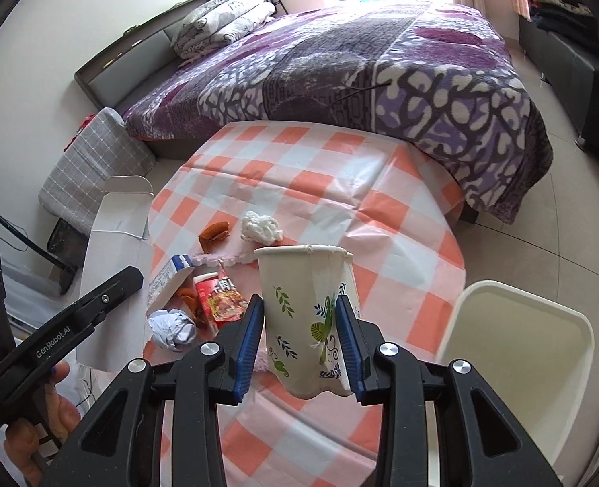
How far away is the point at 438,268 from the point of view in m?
0.24

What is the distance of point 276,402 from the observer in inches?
8.67

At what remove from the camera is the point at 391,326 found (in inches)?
8.79

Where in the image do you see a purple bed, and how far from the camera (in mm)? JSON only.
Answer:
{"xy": [362, 68], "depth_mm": 351}

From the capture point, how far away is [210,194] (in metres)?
0.43

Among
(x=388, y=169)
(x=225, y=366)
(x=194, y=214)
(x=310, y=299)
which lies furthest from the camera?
(x=194, y=214)

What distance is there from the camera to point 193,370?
6.4cm

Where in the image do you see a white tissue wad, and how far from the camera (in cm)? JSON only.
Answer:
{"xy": [260, 227], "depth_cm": 30.3}

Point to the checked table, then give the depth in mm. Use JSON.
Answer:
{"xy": [341, 189], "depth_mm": 324}

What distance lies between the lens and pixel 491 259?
442 mm

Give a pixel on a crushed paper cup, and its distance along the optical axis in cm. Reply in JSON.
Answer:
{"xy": [307, 313], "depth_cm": 11.6}

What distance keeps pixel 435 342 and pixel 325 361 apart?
147 millimetres

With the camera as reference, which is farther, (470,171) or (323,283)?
(470,171)

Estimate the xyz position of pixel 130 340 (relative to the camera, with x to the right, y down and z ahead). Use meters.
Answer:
(-0.120, 0.068, 0.136)

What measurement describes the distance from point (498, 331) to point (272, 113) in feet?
1.93

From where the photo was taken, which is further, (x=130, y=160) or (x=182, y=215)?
(x=130, y=160)

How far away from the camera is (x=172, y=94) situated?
80.2 centimetres

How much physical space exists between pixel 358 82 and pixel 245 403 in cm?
50.7

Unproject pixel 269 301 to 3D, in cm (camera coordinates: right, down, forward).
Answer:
(-1.5, 3.0, 12.3)

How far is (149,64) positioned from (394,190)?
1.95 metres

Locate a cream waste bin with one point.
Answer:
(514, 349)

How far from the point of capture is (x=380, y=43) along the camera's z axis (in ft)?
1.30
